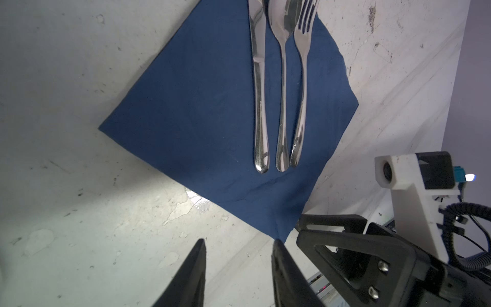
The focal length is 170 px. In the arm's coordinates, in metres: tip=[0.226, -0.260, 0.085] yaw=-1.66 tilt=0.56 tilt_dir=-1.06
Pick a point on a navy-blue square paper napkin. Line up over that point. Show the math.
Navy-blue square paper napkin: at (199, 106)
Spot straight below the gripper: (204, 200)
Offset right in the image: about -0.003 m
Offset up in the image: about 0.076 m
Image right, in the arm's axes = (cos(yaw), sin(yaw)) = (cos(-1.66), sin(-1.66)) = (-0.089, -0.996)
Image up, in the arm's axes = (-sin(yaw), cos(yaw)) = (0.996, -0.089)
Move = offset right * image right + offset up * image up = -0.003 * (-0.089, -0.996) + 0.076 * (0.996, -0.089) = (0.076, -0.004) m
New position = tip + move = (0.226, -0.260) + (0.076, -0.004) = (0.302, -0.264) m
Distance to move = sqrt(0.076^2 + (-0.004)^2) = 0.076 m
Already lined up (within 0.02 m)? 0.076 >= 0.02, so no
